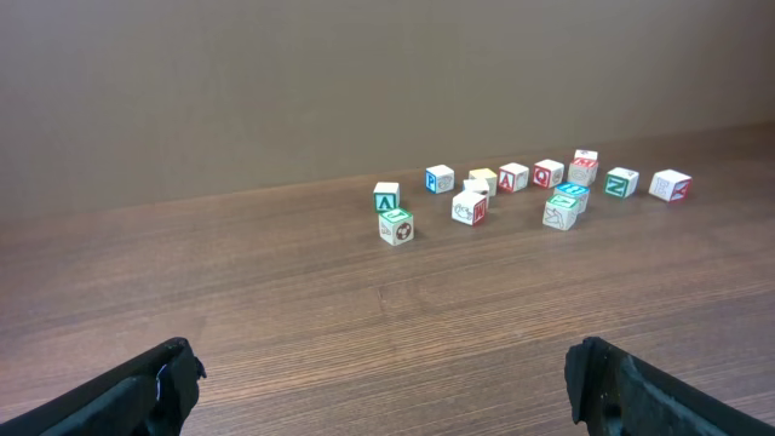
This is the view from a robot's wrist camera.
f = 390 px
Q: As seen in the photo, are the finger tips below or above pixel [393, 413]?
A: Above.
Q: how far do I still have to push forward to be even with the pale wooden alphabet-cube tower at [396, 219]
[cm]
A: 32.6 centimeters.
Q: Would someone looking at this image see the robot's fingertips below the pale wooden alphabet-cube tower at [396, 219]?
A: Yes.
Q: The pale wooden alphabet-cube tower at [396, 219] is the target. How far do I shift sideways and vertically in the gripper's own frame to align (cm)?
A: 0.8 centimeters to the right; 12.3 centimeters down.
